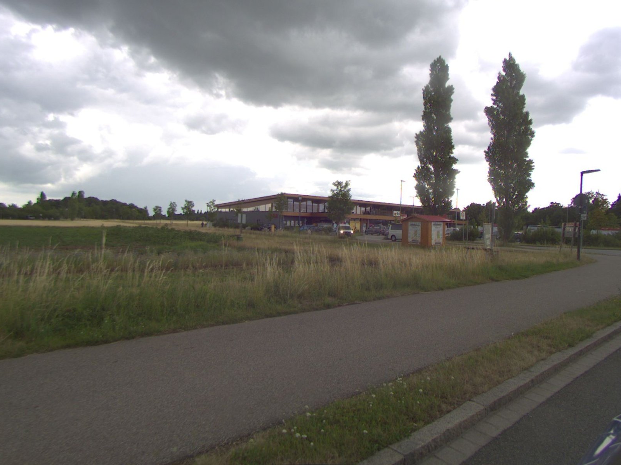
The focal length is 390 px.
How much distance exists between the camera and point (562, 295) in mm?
8346

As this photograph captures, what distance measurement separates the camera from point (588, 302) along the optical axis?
754cm

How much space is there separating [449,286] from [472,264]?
429 cm

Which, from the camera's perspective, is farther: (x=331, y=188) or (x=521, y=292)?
(x=331, y=188)

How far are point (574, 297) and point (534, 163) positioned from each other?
85.3 feet

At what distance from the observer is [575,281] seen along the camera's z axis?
10791 millimetres

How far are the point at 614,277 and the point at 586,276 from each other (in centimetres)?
71

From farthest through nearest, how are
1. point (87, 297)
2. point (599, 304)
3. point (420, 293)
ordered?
point (420, 293), point (599, 304), point (87, 297)

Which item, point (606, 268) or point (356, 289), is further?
point (606, 268)

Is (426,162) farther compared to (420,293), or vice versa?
(426,162)

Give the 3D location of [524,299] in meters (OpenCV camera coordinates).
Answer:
(4.40, 1.33, 7.86)

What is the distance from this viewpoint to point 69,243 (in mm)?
27763

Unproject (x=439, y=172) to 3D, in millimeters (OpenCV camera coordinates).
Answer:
(12199, -5457, 36175)

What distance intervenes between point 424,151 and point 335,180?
14375 millimetres

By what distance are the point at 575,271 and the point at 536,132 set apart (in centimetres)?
2105

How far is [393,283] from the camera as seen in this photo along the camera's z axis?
9.07 metres

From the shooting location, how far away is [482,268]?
38.4 feet

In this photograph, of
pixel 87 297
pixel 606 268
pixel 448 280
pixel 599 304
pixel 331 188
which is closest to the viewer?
pixel 87 297

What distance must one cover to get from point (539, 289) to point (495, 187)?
24.7m

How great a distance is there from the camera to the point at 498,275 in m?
11.6

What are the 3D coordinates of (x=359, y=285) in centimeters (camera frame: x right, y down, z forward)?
(110, 114, 853)

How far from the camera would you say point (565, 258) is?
58.6 feet

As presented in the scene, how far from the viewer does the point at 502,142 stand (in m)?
30.1
